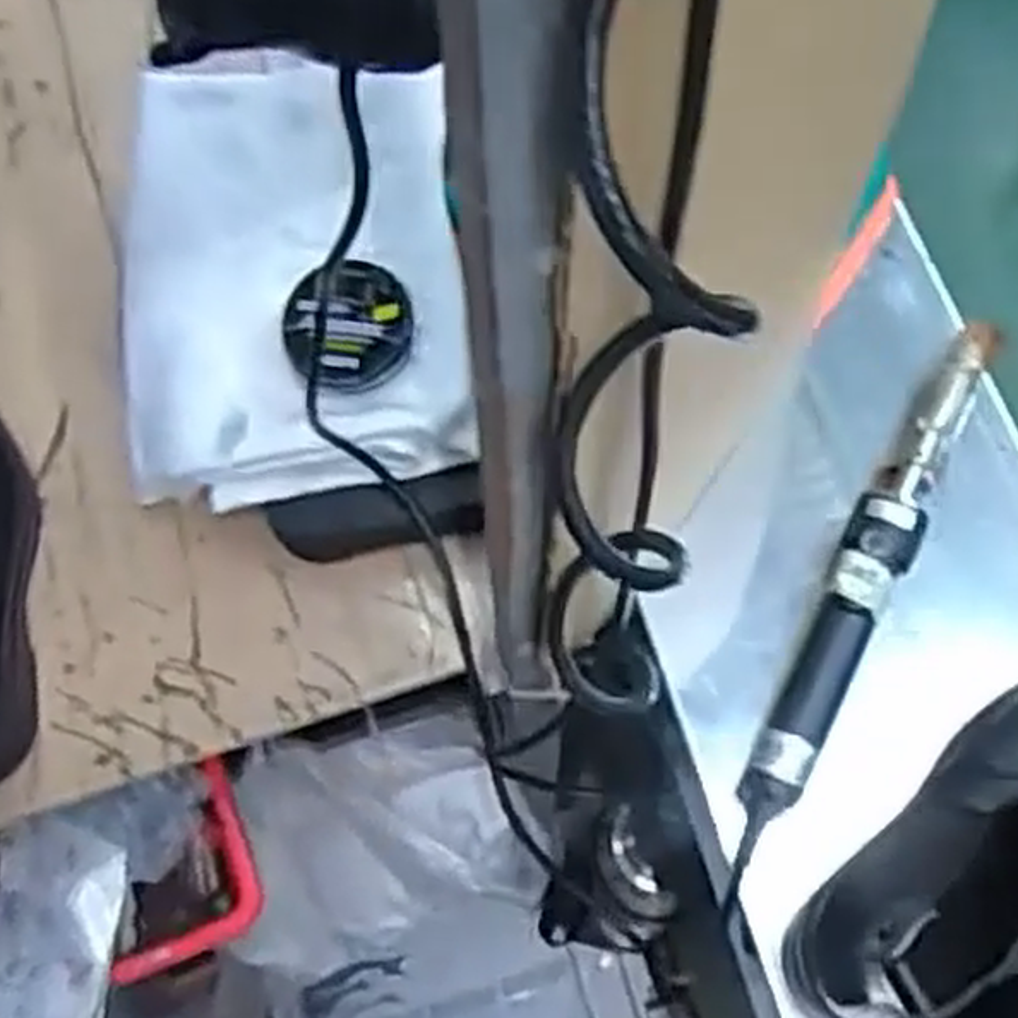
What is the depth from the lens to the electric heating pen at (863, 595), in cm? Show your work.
Edge pixels: (976, 323), (760, 809)
True size across the view ≈ 27.1 cm
Size in pixels = √((976 - 760)² + (809 - 323)²) = 532 px
Focal length ≈ 1300 px
Distance from the camera = focal length · true size / size in pixels = 1300 · 27.1 / 532 = 66.2 cm
